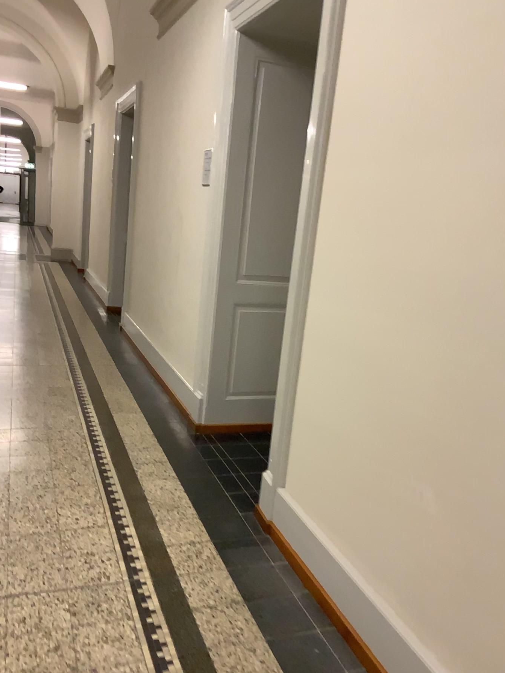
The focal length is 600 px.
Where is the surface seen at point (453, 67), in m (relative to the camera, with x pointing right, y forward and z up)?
(0.56, 1.66, 0.75)

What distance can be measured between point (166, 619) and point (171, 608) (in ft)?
0.20

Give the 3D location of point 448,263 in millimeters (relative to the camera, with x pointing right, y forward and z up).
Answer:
(544, 1668, 201)

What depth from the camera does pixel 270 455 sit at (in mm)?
2729

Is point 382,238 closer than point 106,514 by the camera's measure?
Yes

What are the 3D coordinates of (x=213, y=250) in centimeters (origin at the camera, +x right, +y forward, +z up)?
(-23, 350, 51)

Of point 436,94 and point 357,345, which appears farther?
point 357,345

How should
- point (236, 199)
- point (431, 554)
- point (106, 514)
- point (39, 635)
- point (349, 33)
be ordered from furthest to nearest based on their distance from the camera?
point (236, 199), point (106, 514), point (349, 33), point (39, 635), point (431, 554)

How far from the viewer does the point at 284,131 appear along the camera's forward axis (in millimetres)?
3477

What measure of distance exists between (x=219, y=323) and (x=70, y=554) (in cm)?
162

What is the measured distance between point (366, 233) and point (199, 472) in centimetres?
168

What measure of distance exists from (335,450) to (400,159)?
105cm

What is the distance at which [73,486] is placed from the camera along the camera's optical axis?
2875mm

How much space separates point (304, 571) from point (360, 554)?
374 millimetres

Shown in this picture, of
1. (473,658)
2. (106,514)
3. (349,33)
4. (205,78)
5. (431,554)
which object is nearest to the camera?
(473,658)

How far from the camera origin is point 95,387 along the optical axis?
14.5ft

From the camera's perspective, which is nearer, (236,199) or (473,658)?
(473,658)

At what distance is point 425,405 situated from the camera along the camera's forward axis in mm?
1749

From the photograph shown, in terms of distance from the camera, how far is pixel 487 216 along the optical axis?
1528 mm

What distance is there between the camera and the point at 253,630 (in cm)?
201

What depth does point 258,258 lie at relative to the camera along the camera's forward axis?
3.63 m

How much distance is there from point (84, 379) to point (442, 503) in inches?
137

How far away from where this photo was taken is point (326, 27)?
2401 millimetres
